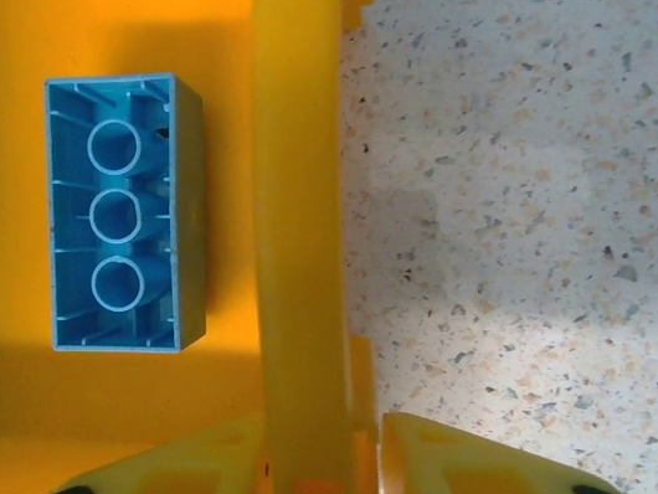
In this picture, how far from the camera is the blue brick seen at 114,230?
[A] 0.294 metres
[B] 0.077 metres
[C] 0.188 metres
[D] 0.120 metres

D

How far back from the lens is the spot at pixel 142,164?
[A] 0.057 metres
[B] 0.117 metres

B

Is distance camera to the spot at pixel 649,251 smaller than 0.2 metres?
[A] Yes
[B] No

A

